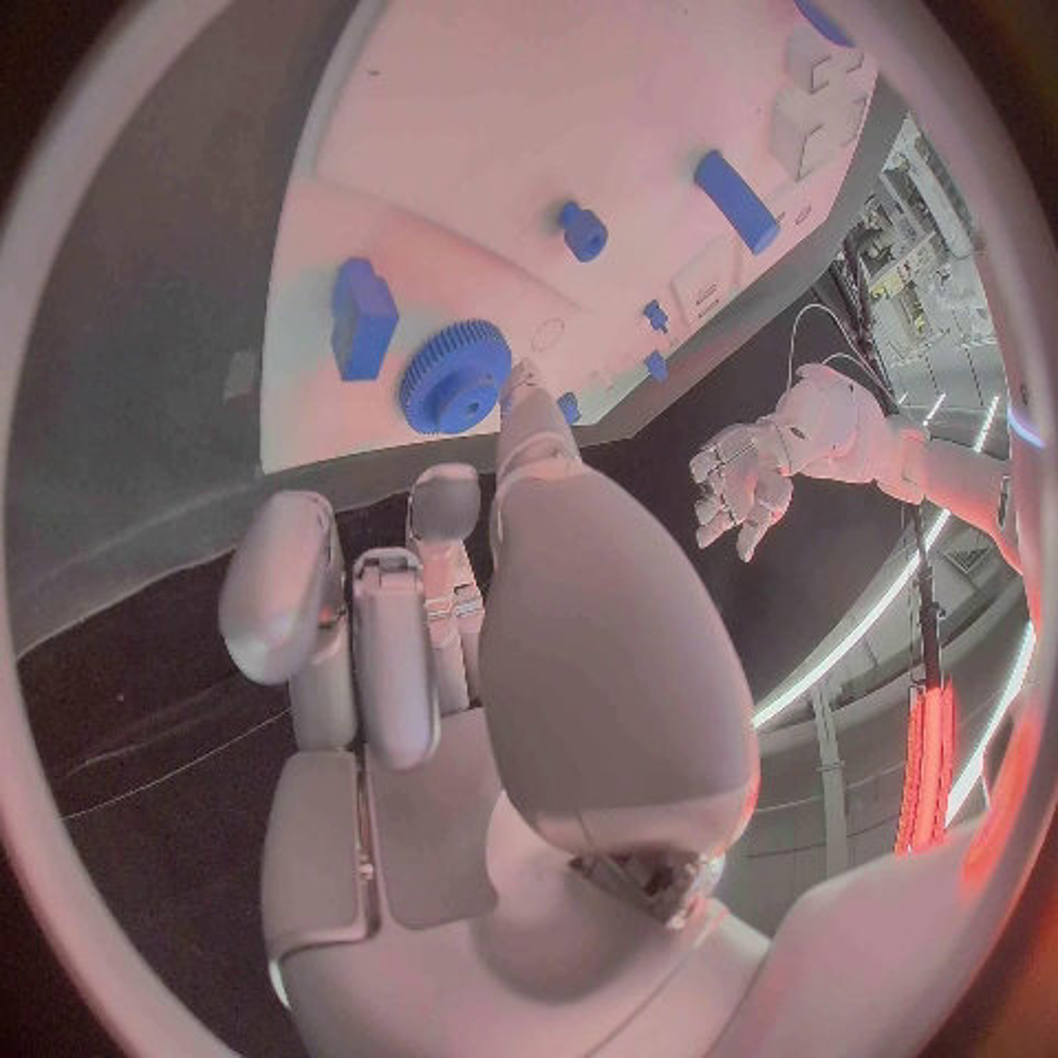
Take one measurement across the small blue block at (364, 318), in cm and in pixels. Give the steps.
Physical span ≈ 3.1 cm
Edges: (364, 258), (364, 380)
Span in pixels = 380 − 258 = 122 px
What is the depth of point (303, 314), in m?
0.07
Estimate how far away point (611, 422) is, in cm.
47.1
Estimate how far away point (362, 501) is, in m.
0.22
